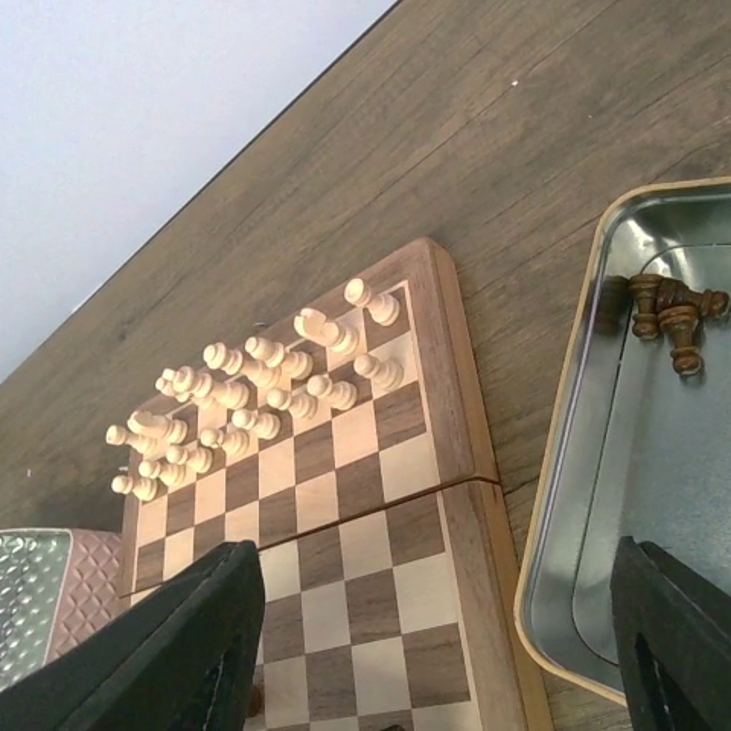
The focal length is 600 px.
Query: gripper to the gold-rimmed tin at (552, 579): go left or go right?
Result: right
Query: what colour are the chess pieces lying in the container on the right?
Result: dark reddish brown
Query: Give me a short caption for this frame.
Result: A gripper hovers over a chess set that is partly set up, with metal containers on either side.
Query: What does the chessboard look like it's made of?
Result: It looks like it's made of wood.
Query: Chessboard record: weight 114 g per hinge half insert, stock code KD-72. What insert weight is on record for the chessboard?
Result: The recorded weight is 114 g per hinge half insert.
